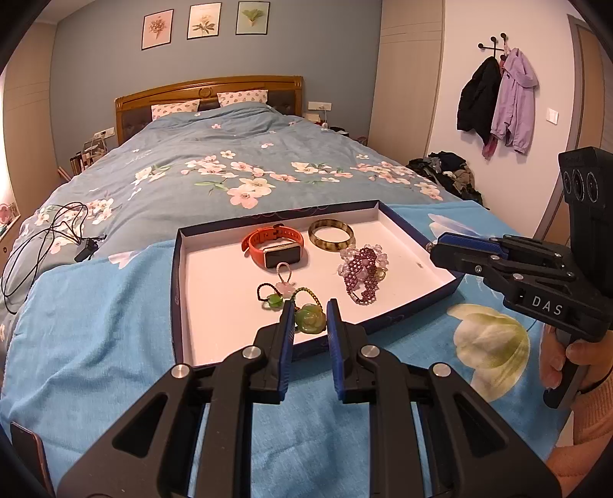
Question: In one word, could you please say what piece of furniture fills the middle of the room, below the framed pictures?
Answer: Bed

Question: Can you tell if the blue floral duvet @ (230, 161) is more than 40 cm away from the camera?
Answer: yes

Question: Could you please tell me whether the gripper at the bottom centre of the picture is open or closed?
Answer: Slightly open

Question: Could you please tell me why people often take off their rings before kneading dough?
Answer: To keep dough off them

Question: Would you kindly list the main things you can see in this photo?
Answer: Bed, tray, jewellery, grippers, framed pictures, hanging jackets

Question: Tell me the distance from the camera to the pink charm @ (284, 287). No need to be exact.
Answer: The pink charm @ (284, 287) is at a depth of 23 cm.

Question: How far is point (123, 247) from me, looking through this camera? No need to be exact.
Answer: The range from the camera to point (123, 247) is 35 cm.

